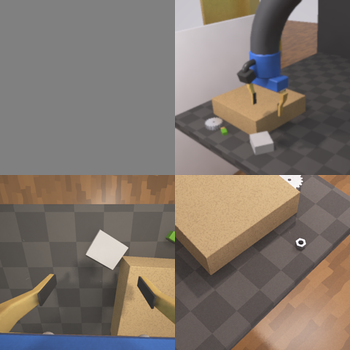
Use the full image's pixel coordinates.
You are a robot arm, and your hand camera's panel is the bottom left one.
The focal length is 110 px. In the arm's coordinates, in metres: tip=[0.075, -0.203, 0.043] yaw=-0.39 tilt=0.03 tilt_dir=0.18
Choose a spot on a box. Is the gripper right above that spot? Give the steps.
Box: pixel (171, 282)
Where the gripper would land: (96, 255)
Gap right in the picture ~ 0.125 m
Gap up in the picture ~ -0.035 m
Picture right, in the arm's axes = (cos(yaw), sin(yaw)) = (cos(-0.39), sin(-0.39)) = (0.925, -0.380)
Picture up, in the arm's axes = (-sin(yaw), cos(yaw)) = (0.380, 0.925)
Move = gap right * picture right + gap up * picture up = 0.125 * (0.925, -0.380) + (-0.035) * (0.380, 0.925) = (0.102, -0.080) m
Target = tip + move = (0.075, -0.203) + (0.102, -0.080) = (0.177, -0.283) m
Length of the move = sqrt(0.102**2 + (-0.080)**2) = 0.130 m
Lined up (within 0.02 m)? 0.130 >= 0.02, so no
